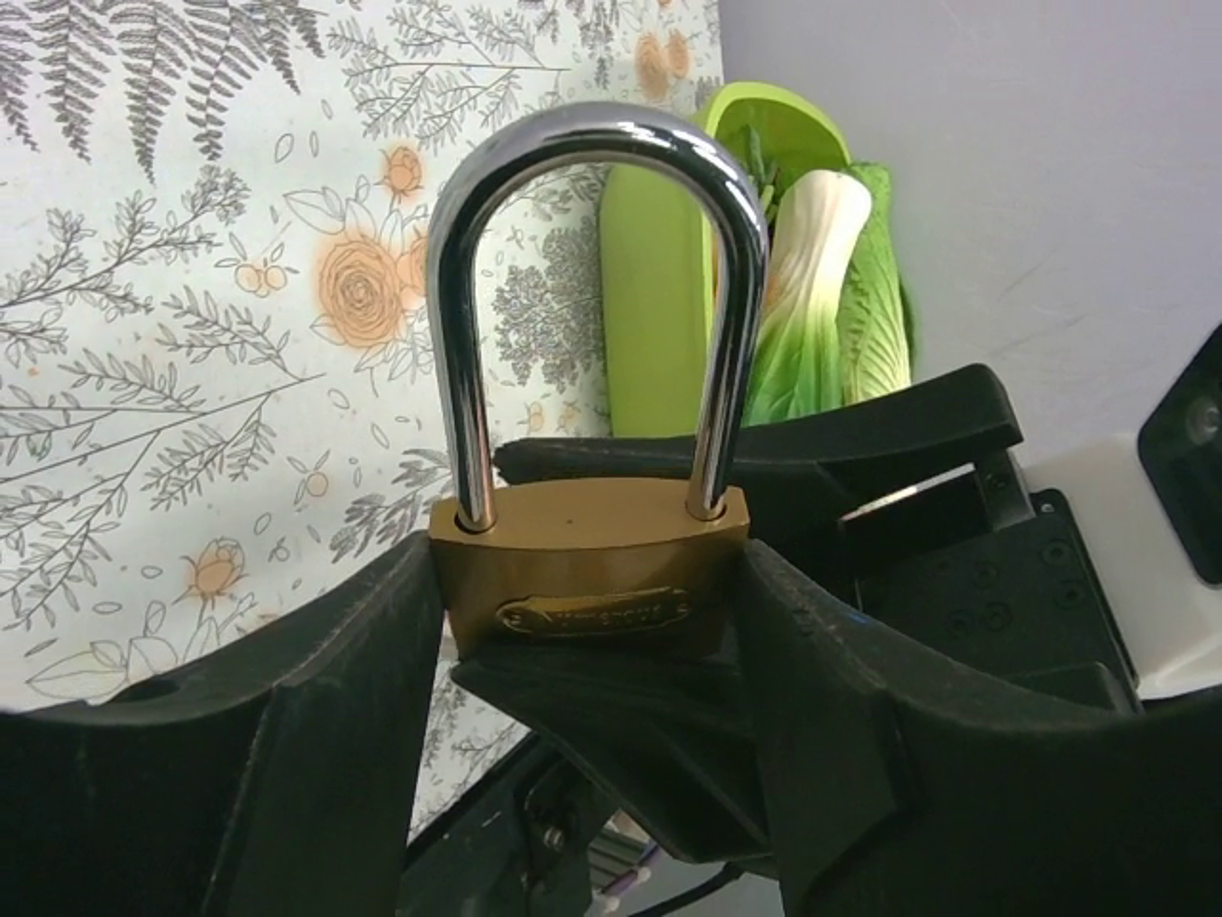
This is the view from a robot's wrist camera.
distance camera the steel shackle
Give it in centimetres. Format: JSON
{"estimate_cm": 8.6}

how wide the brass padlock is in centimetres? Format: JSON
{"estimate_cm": 4.5}

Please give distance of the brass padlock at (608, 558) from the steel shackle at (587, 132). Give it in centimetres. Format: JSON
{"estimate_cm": 6.8}

